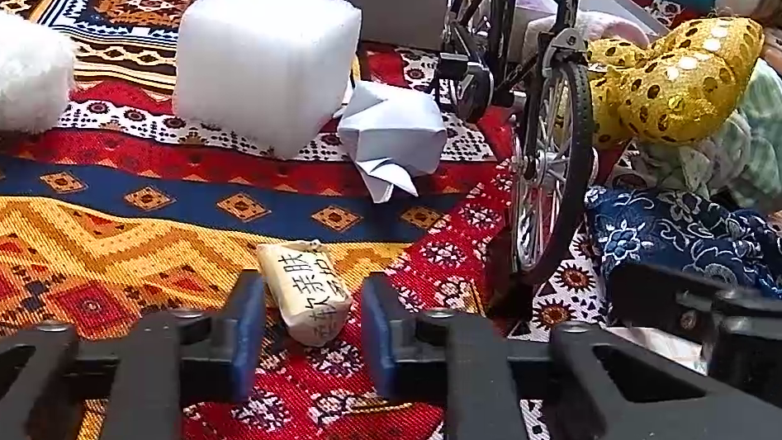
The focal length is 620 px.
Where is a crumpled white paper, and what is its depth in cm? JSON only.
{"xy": [390, 137], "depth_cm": 22.6}
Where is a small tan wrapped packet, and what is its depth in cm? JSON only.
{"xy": [306, 294], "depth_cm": 16.1}
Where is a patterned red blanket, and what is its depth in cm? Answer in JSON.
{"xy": [7, 228], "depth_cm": 17.8}
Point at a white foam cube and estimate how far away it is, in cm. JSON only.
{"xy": [266, 60], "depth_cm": 22.3}
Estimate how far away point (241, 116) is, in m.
0.236
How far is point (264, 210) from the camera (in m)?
0.212
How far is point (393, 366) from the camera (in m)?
0.098
